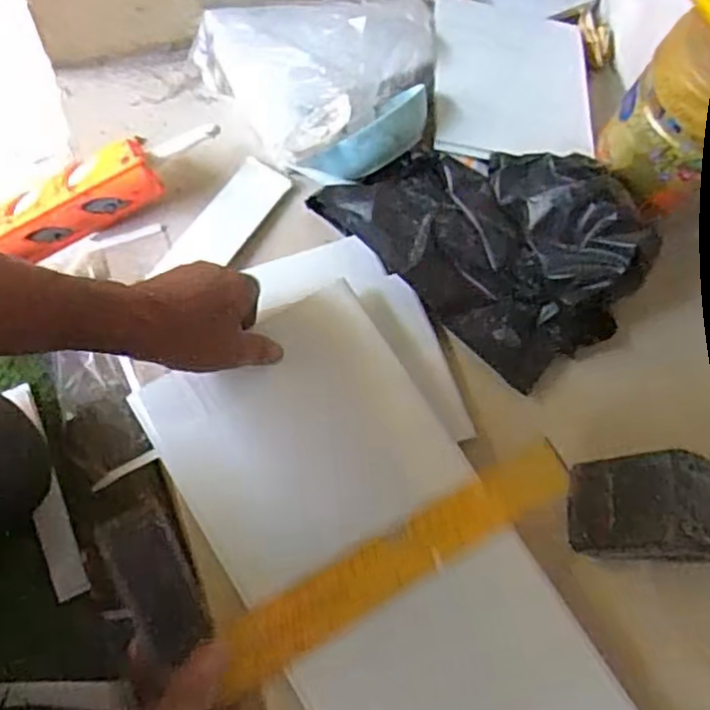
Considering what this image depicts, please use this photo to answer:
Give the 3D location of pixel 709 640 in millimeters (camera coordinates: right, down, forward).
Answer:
(310, 250, 590)

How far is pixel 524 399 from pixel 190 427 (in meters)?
0.301

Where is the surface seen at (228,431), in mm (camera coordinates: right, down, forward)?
(-107, 65, 572)

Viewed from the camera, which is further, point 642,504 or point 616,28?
point 616,28

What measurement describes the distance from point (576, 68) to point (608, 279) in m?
0.331

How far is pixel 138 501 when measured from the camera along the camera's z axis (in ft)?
2.013

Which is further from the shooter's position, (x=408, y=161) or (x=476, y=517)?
(x=408, y=161)

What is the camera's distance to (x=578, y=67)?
0.797 metres

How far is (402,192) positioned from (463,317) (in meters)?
0.132

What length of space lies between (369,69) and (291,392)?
1.080 ft

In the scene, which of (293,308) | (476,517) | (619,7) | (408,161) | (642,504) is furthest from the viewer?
(619,7)

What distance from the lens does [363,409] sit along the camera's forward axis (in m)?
0.595

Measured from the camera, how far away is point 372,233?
0.621 m

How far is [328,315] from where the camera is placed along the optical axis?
59.0cm

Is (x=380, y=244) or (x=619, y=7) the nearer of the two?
(x=380, y=244)

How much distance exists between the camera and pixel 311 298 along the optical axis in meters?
0.588

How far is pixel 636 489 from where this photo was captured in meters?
0.530

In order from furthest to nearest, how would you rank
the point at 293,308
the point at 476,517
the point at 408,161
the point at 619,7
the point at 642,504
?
1. the point at 619,7
2. the point at 408,161
3. the point at 293,308
4. the point at 642,504
5. the point at 476,517

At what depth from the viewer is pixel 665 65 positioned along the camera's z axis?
60.1cm

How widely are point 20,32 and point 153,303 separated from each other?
0.542 m

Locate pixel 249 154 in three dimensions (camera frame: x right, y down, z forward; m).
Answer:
(-0.106, -0.203, 0.682)

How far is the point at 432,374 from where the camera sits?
24.03 inches

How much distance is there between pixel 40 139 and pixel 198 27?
0.736 ft
